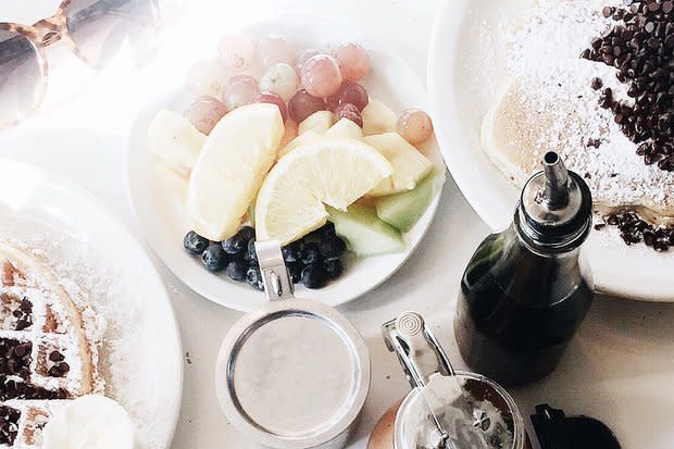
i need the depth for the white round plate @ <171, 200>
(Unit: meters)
0.851m
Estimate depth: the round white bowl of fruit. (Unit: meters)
0.815m
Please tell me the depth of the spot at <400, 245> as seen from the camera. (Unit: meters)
0.832m
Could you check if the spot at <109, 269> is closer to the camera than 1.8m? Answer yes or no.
Yes
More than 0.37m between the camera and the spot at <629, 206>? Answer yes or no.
Yes
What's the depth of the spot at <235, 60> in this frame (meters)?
0.857m
